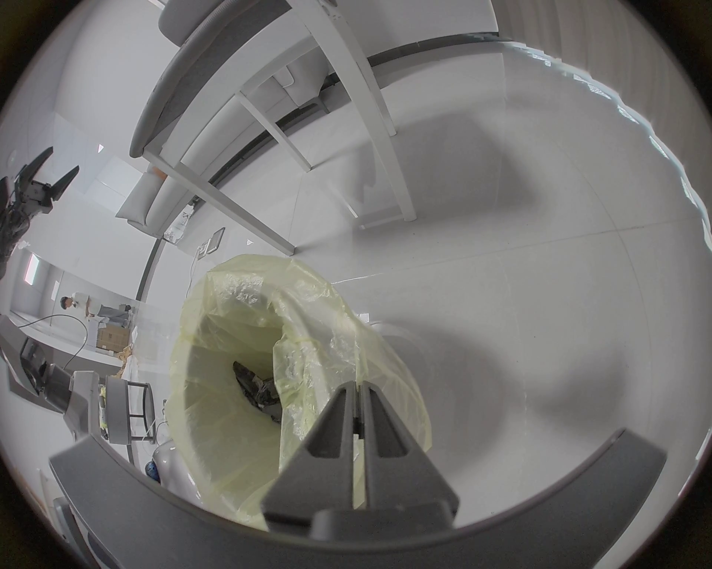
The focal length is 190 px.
Input: Looking at this photo, is pixel (335, 217) or pixel (197, 336) farther from where the picture was taken?
1: pixel (197, 336) 2: pixel (335, 217)
Output: 2
Input: Do you think pixel (310, 189) or pixel (438, 383) is closer to the camera?
1: pixel (310, 189) 2: pixel (438, 383)
Output: 2
Input: distance pixel (335, 217) and pixel (412, 336)
1: 35.2 cm 2: 9.8 cm 3: 18.6 cm 4: 5.2 cm
Output: 1
Input: From this vantage point, how far off is pixel (323, 329)?
1: 16.4 cm 2: 10.3 cm 3: 6.4 cm
Output: 2
Input: How far apart are pixel (406, 221) and pixel (438, 383) in real space, point to point?
1: 31.1 cm 2: 65.2 cm 3: 136.6 cm 4: 14.8 cm
Output: 1
Input: Where along the depth axis is pixel (412, 336), counting from the camera?
1: 30.8 cm 2: 60.3 cm
Output: 1
Input: Using depth, how far is pixel (197, 336) from pixel (310, 189)?
1: 37.8 cm 2: 16.4 cm 3: 57.5 cm 4: 24.9 cm
Output: 3
